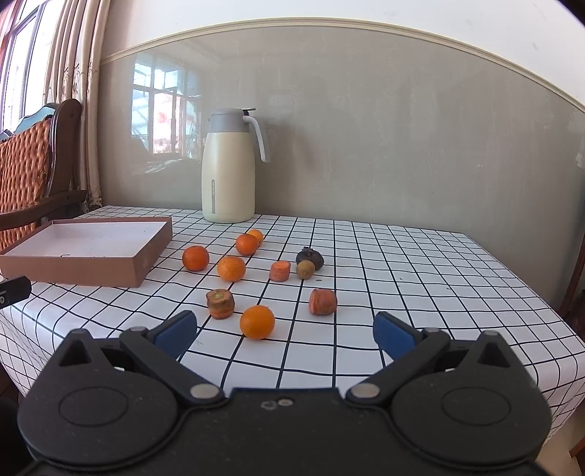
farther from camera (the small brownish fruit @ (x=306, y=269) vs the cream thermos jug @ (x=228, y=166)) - the cream thermos jug
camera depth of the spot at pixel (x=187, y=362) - 226 mm
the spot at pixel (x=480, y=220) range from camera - 662 mm
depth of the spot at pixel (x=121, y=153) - 778 mm
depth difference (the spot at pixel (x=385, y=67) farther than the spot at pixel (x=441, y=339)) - 498 mm
